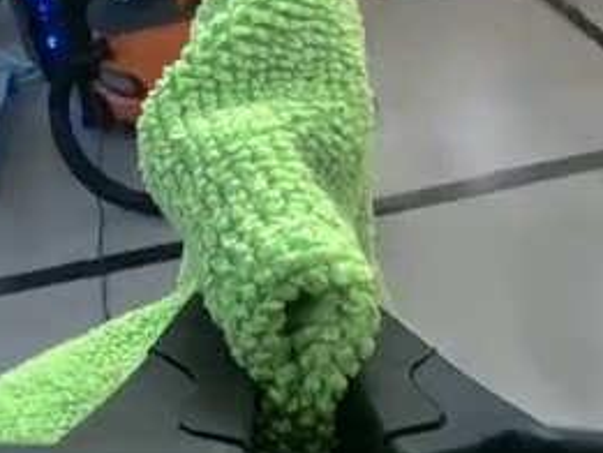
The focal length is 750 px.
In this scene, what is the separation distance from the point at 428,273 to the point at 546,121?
716mm

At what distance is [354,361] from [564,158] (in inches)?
83.42

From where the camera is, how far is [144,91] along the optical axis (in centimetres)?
222.1

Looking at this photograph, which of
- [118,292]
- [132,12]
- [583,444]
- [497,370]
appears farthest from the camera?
[132,12]

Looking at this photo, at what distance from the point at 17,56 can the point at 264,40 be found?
310.1 centimetres

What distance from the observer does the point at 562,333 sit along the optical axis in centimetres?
161.7

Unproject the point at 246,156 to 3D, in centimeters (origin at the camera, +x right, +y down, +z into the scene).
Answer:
(-0.7, -0.8, 8.6)

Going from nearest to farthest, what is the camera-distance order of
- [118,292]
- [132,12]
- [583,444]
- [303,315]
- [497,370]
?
[583,444], [303,315], [497,370], [118,292], [132,12]

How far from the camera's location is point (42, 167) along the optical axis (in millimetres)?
2320

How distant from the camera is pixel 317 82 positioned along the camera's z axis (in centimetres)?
9.6

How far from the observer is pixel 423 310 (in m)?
1.700

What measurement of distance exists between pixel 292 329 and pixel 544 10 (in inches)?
114.66

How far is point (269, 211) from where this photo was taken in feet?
0.263

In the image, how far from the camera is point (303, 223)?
7.9 centimetres

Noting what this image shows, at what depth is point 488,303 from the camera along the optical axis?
170.2cm

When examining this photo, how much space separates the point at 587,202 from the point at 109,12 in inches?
56.34

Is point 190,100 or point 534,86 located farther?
point 534,86

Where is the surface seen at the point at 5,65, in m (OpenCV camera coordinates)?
(-1.172, -0.635, 2.808)

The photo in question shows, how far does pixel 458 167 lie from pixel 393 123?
289 millimetres

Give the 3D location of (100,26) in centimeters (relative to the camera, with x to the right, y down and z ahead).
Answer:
(-59.9, -59.5, 213.8)

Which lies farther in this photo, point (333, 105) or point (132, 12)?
point (132, 12)

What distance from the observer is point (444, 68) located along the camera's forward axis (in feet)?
8.266

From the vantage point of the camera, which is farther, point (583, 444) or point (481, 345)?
point (481, 345)
